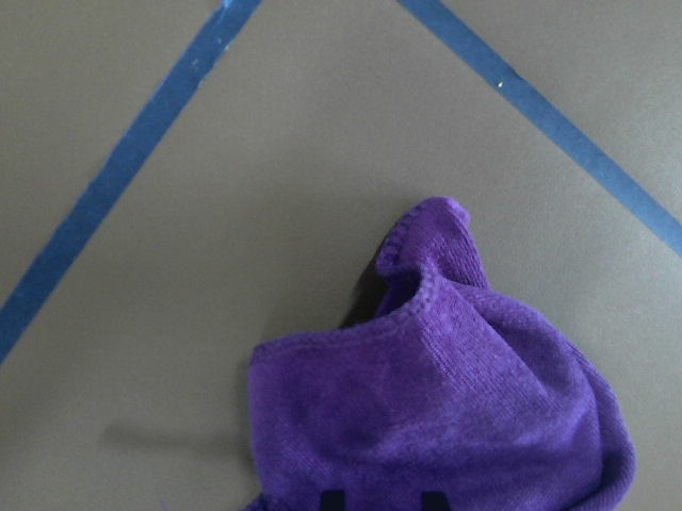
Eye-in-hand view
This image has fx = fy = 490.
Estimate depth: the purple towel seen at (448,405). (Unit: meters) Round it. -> roughly 0.15 meters
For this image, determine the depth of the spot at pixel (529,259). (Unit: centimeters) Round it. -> roughly 20 centimeters
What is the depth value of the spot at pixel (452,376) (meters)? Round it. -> roughly 0.15 meters
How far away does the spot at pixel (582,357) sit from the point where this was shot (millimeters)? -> roughly 192 millimeters
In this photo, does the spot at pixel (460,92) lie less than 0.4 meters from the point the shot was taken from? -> yes
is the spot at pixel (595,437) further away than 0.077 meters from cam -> yes
